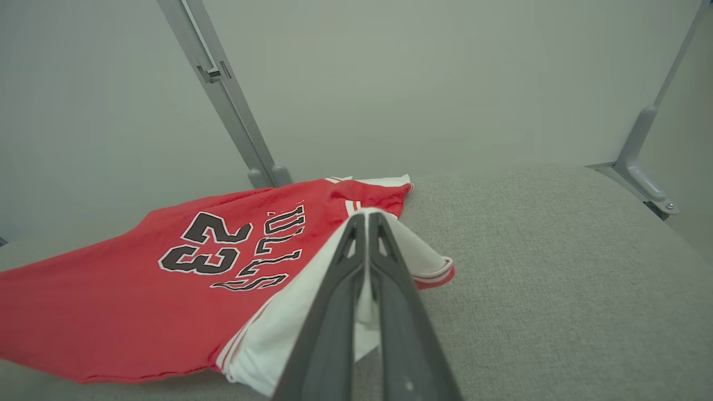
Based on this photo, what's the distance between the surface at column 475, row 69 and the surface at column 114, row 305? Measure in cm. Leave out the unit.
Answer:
68.8
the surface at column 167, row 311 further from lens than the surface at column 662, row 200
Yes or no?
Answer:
no
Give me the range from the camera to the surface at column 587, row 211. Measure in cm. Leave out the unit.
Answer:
29.6
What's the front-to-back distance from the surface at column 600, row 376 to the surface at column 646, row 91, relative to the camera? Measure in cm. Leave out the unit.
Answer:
42.7
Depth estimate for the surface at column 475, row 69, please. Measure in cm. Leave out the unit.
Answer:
57.5
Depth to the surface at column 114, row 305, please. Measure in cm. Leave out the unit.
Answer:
24.3
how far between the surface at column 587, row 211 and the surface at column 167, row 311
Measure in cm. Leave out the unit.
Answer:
43.3
